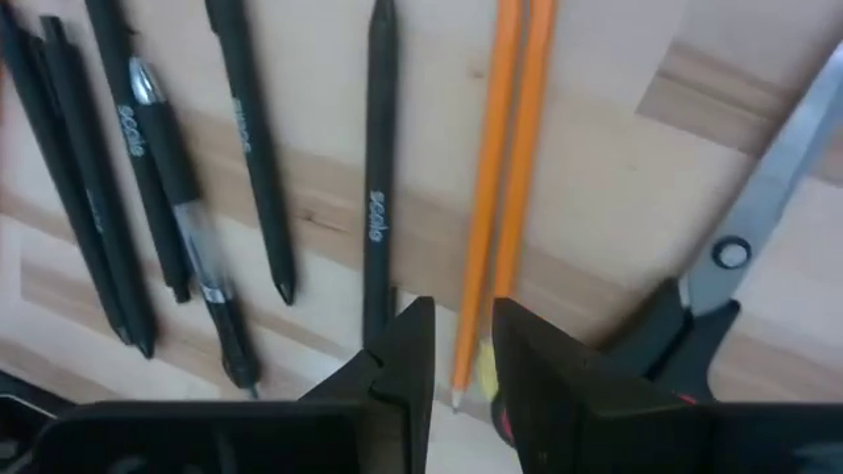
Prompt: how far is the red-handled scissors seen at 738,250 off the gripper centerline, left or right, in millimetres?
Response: right by 91

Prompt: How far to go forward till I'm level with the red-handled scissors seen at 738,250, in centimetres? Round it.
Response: 3

